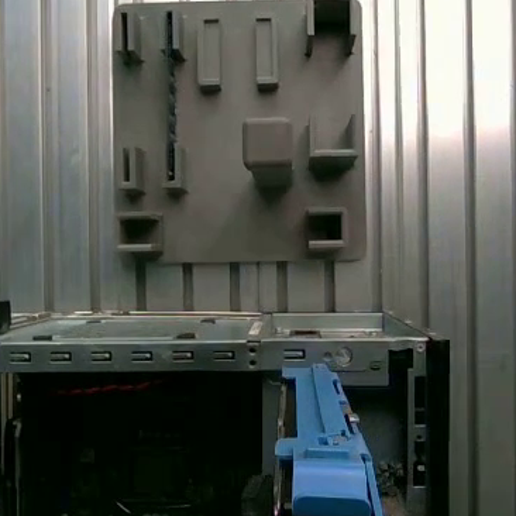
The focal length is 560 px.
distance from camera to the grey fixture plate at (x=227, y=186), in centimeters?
46.0 centimeters
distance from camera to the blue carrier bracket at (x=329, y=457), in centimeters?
13.5 centimeters
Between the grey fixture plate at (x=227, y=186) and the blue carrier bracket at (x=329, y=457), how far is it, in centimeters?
34.8 centimeters
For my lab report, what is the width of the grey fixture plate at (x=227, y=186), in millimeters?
205 millimeters
